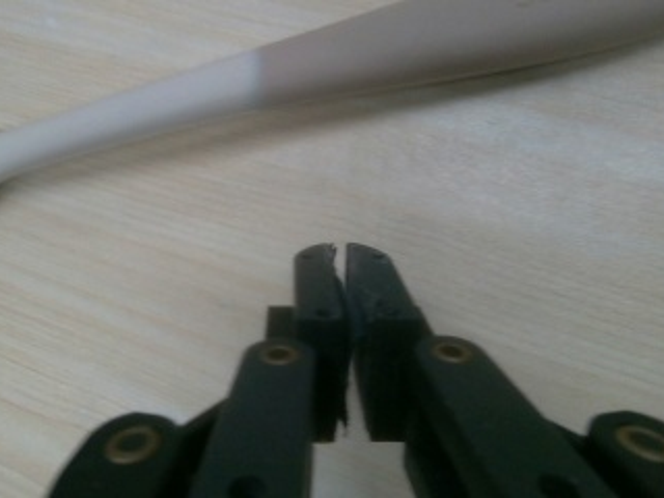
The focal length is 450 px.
[request] How much larger is the depth of pixel (44, 235) than that of pixel (592, 92)? (in cm)
[reply] 2.2
[request] How much larger is the depth of pixel (1, 96) than that of the spoon located at (376, 67)? (in cm)
[reply] 2.6
[request] distance camera pixel (160, 102)
(in cm)
[reply] 12.6
[request] what is distance of pixel (328, 447) to the camera
(in cm)
[reply] 12.9
